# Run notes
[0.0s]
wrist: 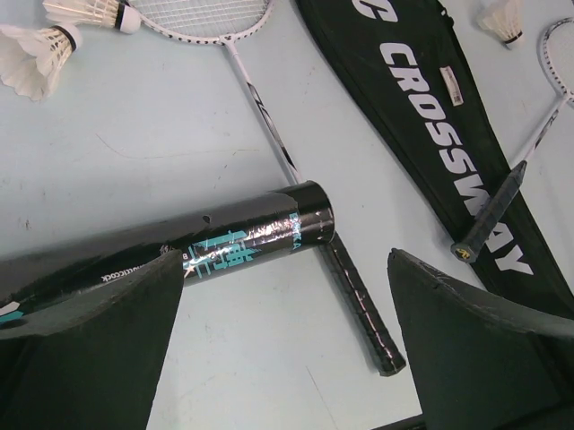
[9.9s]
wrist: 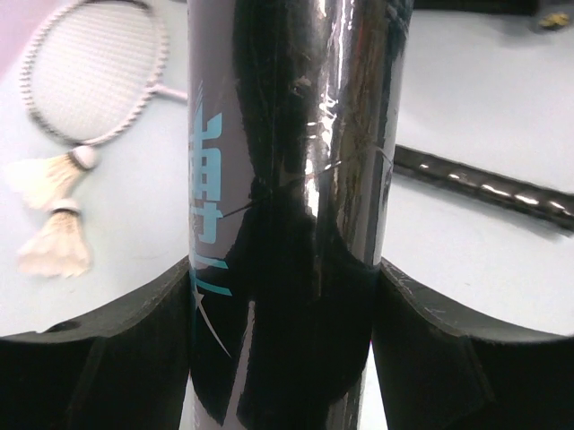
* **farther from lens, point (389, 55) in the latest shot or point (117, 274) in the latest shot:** Point (117, 274) in the latest shot.
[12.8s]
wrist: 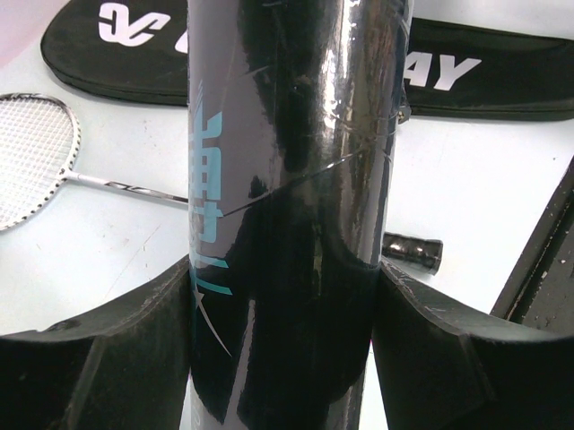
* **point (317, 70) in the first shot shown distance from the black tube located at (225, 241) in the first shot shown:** 28.1 cm.
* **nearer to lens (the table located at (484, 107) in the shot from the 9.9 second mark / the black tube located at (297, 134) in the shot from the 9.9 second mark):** The black tube.
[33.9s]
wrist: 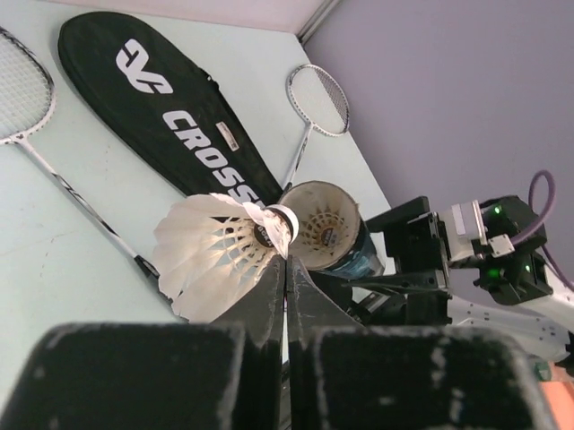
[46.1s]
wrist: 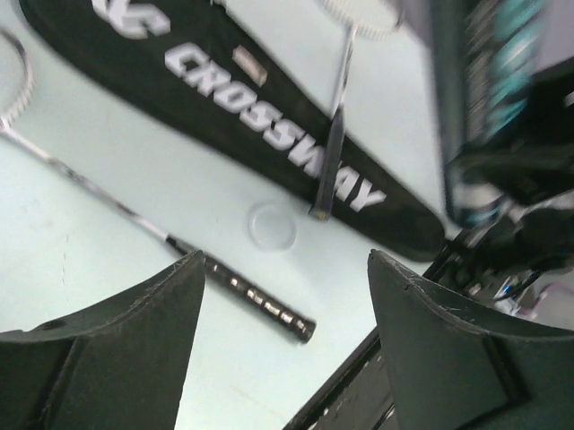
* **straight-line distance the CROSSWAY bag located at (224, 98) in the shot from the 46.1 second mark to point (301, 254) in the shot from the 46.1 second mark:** 24.4 cm.
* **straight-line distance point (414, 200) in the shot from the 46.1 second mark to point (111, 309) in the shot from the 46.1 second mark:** 53.5 cm.
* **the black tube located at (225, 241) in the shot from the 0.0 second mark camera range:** 29.4 cm.
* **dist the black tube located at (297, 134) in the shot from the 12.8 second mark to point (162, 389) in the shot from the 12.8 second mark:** 8.1 cm.
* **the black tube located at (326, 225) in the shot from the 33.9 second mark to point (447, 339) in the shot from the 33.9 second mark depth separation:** 25.6 cm.
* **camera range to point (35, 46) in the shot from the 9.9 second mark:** 48.2 cm.
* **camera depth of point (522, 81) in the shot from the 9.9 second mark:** 28.5 cm.
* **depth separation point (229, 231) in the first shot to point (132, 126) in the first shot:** 6.5 cm.
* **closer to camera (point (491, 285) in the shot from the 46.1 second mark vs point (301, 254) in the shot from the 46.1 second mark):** Point (301, 254) in the shot from the 46.1 second mark.
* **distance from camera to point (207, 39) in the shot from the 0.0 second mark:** 40.8 cm.
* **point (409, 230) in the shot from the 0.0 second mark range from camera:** 43.2 cm.
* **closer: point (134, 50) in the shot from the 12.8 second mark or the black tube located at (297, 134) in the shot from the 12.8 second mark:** The black tube located at (297, 134) in the shot from the 12.8 second mark.
